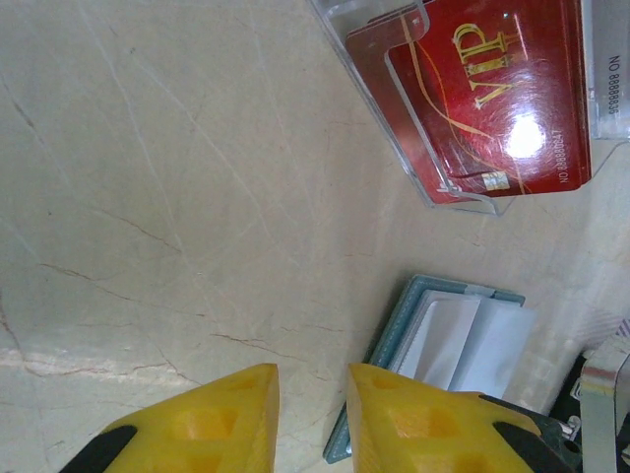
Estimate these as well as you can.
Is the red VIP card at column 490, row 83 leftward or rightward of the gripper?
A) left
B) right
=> B
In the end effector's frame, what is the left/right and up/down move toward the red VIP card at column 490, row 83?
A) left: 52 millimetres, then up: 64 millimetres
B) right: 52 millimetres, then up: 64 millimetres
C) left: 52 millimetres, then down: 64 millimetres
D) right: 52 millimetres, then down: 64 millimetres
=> B
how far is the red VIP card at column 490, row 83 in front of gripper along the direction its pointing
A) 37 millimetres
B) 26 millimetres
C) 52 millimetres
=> C
